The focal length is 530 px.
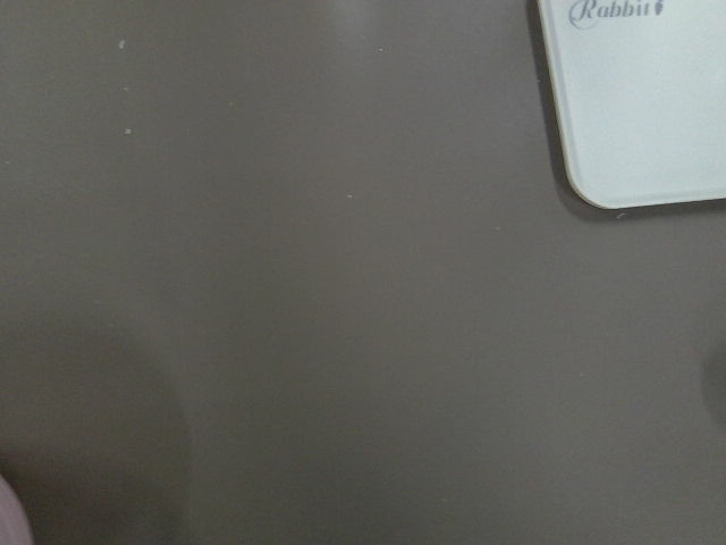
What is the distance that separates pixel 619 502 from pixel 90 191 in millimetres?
471

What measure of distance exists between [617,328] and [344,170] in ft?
0.823

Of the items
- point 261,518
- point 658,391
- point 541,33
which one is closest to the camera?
point 261,518

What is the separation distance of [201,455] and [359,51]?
0.338 meters

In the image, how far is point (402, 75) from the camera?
430mm

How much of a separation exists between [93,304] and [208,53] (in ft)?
0.706

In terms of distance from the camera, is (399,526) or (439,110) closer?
(399,526)

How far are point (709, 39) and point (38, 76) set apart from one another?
0.559 m

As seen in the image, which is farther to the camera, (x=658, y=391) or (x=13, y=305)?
(x=658, y=391)

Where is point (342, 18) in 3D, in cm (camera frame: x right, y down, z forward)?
(-1.7, -21.0, 43.1)

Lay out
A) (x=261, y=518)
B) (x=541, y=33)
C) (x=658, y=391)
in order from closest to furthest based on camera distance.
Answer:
(x=261, y=518)
(x=658, y=391)
(x=541, y=33)

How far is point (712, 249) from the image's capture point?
1.417 feet

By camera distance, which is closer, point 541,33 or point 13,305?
point 13,305

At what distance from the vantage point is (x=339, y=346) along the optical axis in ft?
1.318

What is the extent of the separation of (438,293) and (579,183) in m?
0.148

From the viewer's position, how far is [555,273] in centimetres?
42.0

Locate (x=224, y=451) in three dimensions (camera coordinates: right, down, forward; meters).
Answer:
(-0.102, 0.130, 0.387)

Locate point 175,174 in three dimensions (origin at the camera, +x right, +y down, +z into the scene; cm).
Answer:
(-14.6, -7.8, 40.8)

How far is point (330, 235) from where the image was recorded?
16.19 inches

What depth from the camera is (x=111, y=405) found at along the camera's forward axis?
1.265ft

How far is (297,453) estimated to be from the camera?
39.1cm

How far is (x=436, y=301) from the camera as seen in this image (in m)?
0.411

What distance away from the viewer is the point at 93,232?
1.308ft
